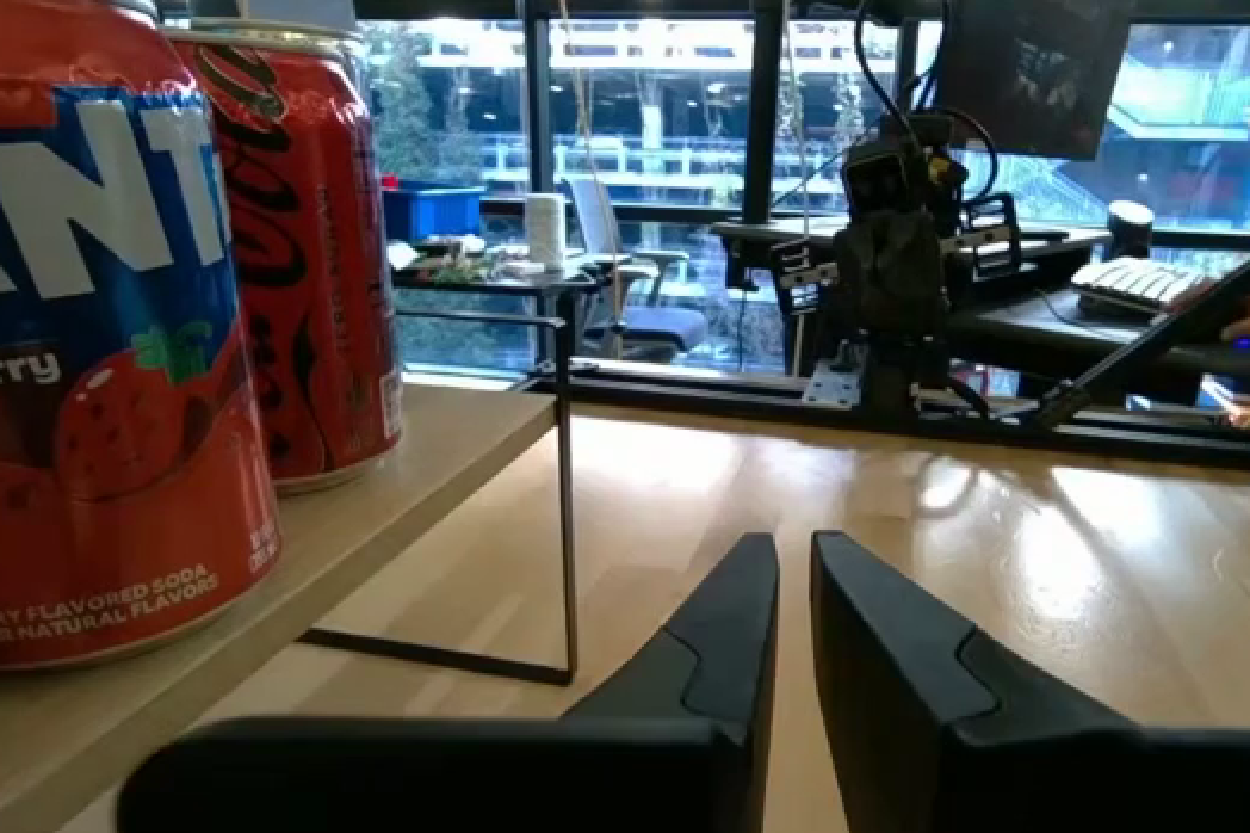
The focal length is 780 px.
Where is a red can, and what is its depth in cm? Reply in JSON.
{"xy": [287, 106], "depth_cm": 19.5}
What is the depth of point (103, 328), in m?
0.13
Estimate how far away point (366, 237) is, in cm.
22.2
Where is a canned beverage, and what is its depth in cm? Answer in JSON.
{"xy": [113, 535], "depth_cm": 13.8}
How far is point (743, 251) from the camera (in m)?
1.24
